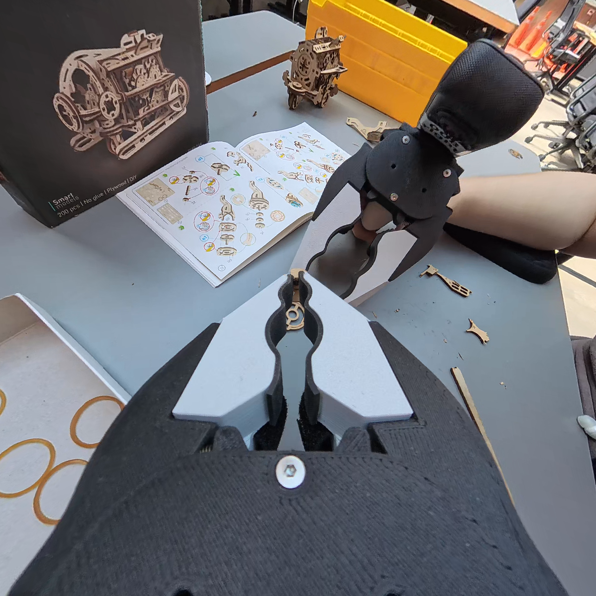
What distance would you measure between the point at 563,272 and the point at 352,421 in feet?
8.18

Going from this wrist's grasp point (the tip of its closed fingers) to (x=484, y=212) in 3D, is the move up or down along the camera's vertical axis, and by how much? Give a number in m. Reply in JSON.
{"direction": "up", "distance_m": 0.090}

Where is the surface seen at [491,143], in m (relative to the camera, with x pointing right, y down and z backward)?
(0.100, -0.080, -0.130)

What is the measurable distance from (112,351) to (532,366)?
1.282ft

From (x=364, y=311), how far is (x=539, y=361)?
20.6 centimetres

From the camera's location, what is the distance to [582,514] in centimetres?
20.0

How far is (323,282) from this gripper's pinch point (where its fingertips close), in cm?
10.3

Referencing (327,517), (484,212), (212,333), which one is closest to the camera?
(327,517)

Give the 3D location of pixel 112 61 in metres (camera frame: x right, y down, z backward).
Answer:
(-0.133, -0.170, -0.180)

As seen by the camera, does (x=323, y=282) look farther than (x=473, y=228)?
No

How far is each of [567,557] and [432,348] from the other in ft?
0.55

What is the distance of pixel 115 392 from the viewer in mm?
138

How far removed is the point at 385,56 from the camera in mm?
426

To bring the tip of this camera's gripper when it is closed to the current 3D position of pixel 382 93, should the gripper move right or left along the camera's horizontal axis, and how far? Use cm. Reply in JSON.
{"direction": "right", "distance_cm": 15.8}

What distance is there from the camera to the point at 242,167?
0.28 metres

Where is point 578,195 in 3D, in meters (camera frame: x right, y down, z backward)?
(0.335, -0.123, -0.299)

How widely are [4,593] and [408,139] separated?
0.35 metres

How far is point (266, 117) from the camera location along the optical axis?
1.244ft

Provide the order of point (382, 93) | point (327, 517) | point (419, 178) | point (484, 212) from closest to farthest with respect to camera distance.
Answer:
point (327, 517) < point (419, 178) < point (484, 212) < point (382, 93)

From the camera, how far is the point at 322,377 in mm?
74

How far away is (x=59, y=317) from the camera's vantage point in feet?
0.58

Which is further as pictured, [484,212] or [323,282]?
[484,212]

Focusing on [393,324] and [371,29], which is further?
[371,29]

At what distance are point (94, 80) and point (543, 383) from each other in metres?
0.47

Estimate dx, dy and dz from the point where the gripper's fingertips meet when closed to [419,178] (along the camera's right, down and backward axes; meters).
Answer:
(0.095, -0.078, -0.041)

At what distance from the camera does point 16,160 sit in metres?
0.17

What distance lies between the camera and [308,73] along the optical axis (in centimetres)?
37.7
